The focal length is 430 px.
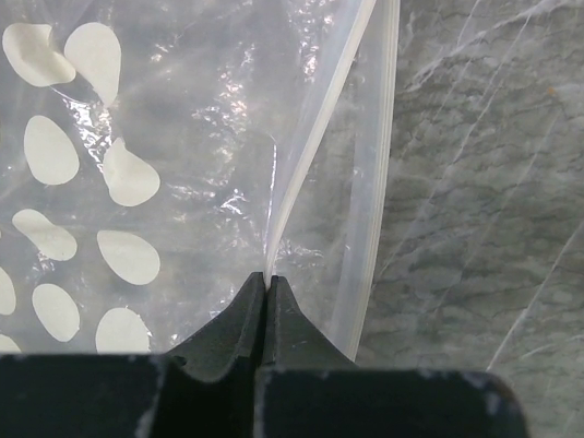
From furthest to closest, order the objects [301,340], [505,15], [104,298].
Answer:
[104,298] → [505,15] → [301,340]

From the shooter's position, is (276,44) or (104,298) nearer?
(276,44)

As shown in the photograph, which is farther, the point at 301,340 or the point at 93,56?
the point at 93,56

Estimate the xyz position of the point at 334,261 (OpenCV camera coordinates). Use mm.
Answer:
(23, 23, 229)

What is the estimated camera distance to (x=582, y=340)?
0.223m

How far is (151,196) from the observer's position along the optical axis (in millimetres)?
232

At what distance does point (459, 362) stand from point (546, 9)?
0.183m

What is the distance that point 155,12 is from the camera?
22.1cm

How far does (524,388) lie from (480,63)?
0.173m

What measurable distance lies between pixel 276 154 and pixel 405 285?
0.319 feet

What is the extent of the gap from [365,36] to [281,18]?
43 millimetres

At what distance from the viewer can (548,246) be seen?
220 millimetres

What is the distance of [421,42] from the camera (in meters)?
0.214

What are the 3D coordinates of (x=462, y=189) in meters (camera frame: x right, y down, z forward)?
(0.087, -0.015, 0.220)

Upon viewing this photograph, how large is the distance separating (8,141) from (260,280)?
189mm

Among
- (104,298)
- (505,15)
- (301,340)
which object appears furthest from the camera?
(104,298)

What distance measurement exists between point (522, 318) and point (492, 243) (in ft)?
0.145

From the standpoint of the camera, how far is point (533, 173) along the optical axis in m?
0.216

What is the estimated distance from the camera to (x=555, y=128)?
213mm

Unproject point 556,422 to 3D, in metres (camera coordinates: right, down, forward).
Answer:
(0.145, 0.112, 0.230)

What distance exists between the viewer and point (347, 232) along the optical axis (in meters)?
0.227

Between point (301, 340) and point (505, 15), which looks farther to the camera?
point (505, 15)

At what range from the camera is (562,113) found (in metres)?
0.212
